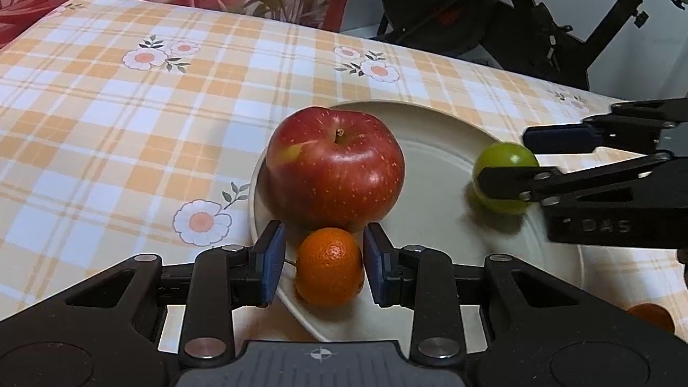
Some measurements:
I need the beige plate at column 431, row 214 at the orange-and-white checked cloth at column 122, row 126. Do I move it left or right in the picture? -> Left.
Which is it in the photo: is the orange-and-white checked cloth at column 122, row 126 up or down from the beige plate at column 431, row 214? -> Up.
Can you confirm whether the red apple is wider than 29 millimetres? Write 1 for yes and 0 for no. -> 1
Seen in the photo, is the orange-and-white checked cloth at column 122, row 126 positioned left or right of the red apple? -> Left.
